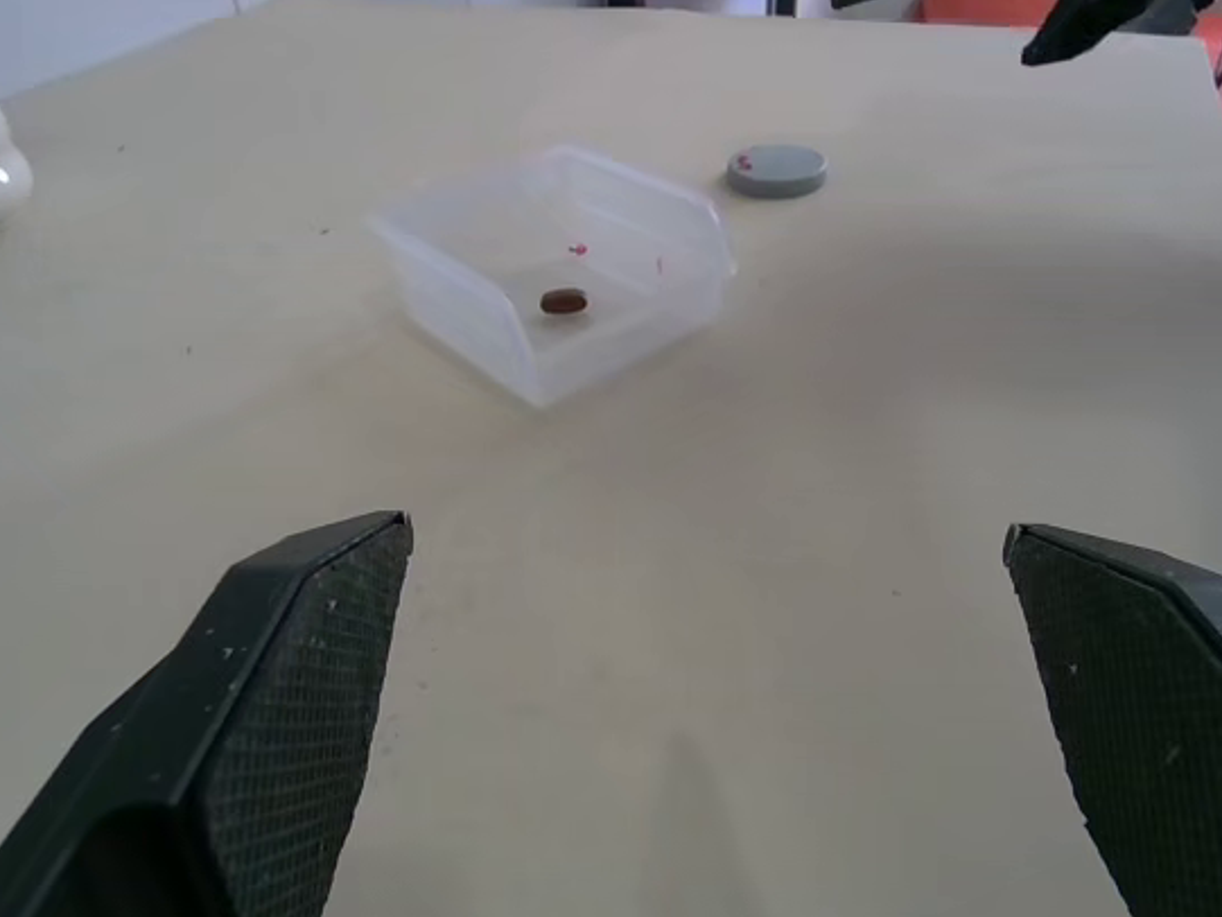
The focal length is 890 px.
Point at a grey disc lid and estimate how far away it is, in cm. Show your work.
Location: (778, 172)
Edge pixels: (726, 172), (825, 172)
Size in pixels = 825 - 726 = 99 px
True size: about 5.2 cm
Distance from the camera = focal length * true size / size in pixels = 890 * 5.2 / 99 = 46.7 cm
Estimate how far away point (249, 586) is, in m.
0.073
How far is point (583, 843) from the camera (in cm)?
20.2
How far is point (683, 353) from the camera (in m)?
0.361
